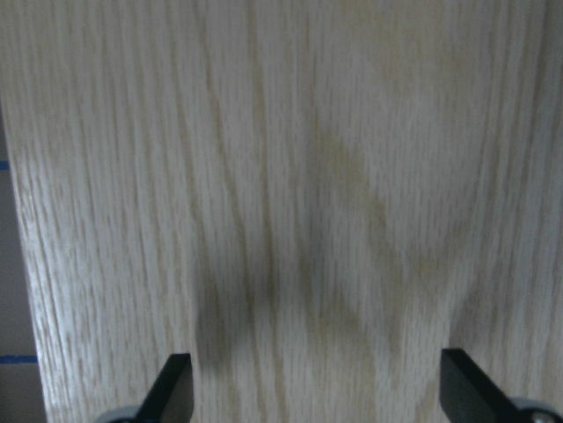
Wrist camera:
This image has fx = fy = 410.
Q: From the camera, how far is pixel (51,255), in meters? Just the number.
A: 0.161
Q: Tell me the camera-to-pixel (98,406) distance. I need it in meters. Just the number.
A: 0.172
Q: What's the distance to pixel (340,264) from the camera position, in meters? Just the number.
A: 0.163
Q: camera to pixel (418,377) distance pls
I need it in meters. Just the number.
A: 0.171
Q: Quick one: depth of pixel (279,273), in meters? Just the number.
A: 0.163
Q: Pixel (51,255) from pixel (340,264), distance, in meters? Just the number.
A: 0.115
